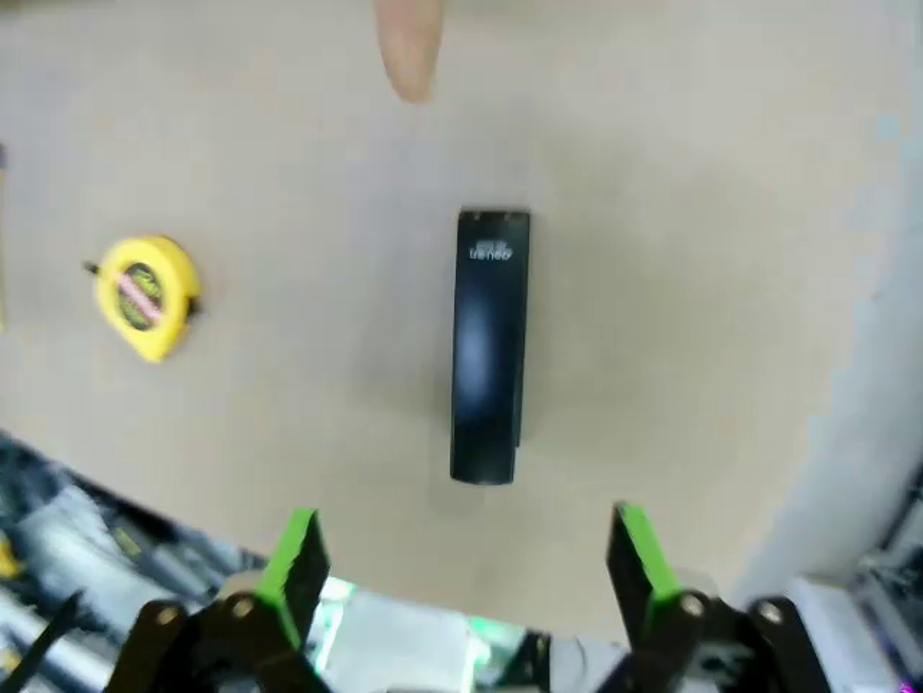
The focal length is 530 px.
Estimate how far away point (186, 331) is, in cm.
27.2
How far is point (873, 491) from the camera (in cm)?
122.9
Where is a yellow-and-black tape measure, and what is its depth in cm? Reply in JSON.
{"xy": [146, 296], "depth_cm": 24.4}
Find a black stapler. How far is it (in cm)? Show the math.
Location: (491, 345)
Endpoints: (483, 484), (494, 210)
Apparent size = sqrt((494 - 483)^2 + (484 - 210)^2) = 274 px
Actual size: about 11.3 cm
Distance from the camera = focal length * actual size / apparent size = 530 * 11.3 / 274 = 21.9 cm
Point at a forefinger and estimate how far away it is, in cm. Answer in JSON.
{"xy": [407, 49], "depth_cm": 21.1}
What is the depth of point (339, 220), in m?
0.243
